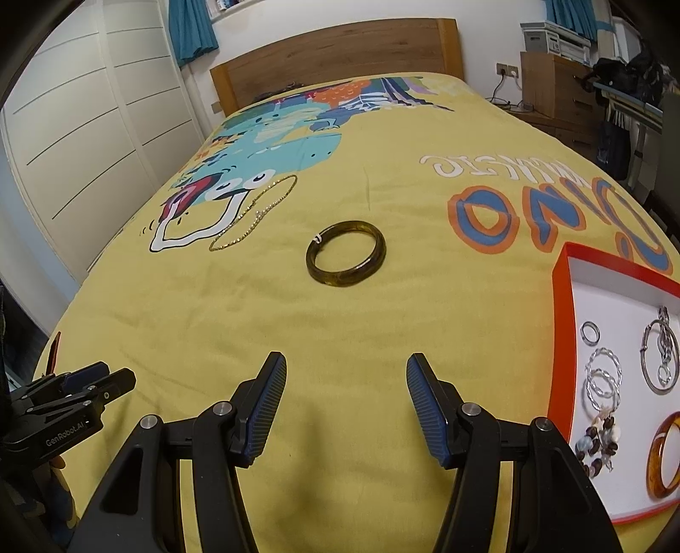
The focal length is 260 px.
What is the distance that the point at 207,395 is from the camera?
0.176 meters

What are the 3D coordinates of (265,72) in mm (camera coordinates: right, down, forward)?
(-498, -1345, 1147)

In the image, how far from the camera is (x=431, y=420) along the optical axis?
0.256 ft

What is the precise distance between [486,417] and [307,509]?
11.8cm

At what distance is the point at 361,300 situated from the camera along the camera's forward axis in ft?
0.667

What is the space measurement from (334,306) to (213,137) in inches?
53.47

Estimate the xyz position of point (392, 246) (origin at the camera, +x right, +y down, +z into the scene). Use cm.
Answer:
(4.2, -4.0, 23.4)

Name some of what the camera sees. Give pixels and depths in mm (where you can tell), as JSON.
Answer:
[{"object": "red-rimmed tray", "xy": [560, 323], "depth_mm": 139}, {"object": "dark amber bangle", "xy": [345, 252]}, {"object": "yellow printed bedspread", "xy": [340, 323], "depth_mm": 194}, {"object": "headboard", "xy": [335, 51]}, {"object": "thin gold chain", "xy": [254, 212]}]

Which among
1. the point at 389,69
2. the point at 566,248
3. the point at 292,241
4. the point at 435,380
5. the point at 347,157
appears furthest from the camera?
the point at 389,69

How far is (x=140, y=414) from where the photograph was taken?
17.3 cm

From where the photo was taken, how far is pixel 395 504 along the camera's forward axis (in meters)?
0.106

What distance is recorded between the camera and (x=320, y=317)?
0.662 feet

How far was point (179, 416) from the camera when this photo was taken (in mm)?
167

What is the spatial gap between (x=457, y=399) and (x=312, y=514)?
0.366ft

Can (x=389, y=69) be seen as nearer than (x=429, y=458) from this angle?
No

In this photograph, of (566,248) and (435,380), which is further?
(566,248)

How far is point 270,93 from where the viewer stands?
1.214 m

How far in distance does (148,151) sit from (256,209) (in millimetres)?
1354
